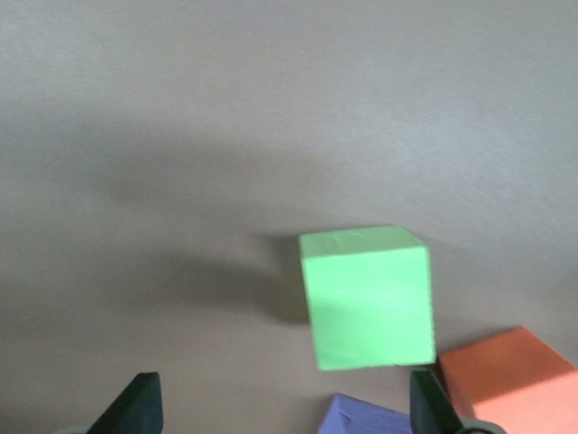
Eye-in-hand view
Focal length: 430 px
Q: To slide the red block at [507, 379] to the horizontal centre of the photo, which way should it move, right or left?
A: left
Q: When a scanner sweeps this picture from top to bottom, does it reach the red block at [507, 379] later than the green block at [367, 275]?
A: yes
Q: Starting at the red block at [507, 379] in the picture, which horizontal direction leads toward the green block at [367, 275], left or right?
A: left
